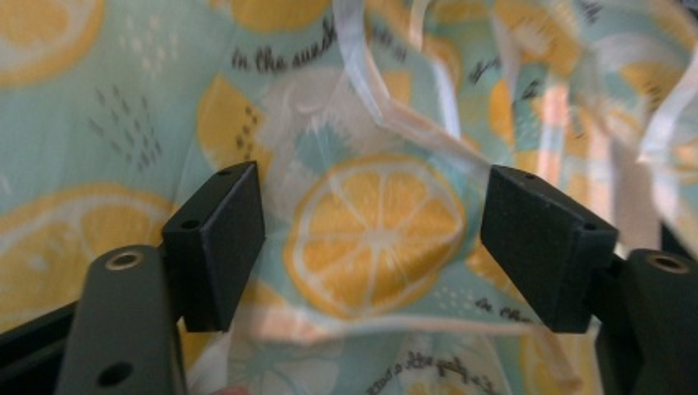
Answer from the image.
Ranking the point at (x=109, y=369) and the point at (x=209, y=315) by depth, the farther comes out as the point at (x=209, y=315).
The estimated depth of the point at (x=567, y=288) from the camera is 77 mm.
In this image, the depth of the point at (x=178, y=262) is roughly 76 mm.
